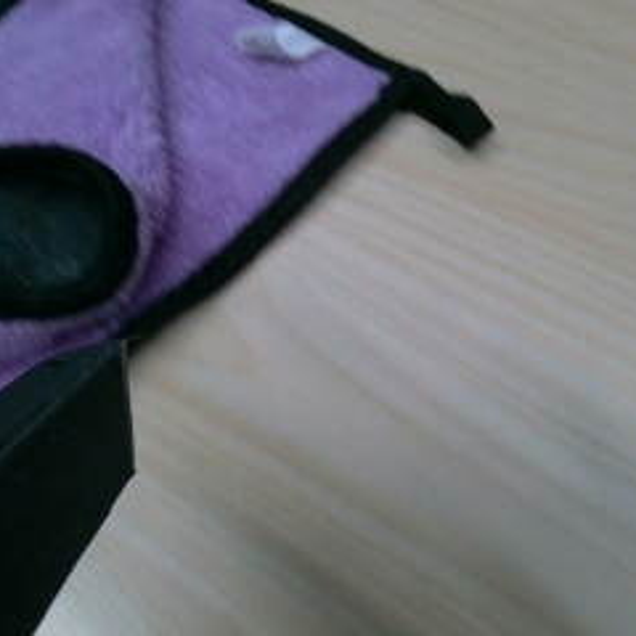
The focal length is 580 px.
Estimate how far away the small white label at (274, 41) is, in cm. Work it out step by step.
Physical size ≈ 3.0 cm
Edges: (237, 41), (319, 41)
Apparent size = 319 - 237 = 82 px
Distance = focal length × physical size / apparent size = 580 × 3.0 / 82 = 21.2 cm
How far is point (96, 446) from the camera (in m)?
0.070
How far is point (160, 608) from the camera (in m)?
0.122
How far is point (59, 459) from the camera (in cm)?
6.2
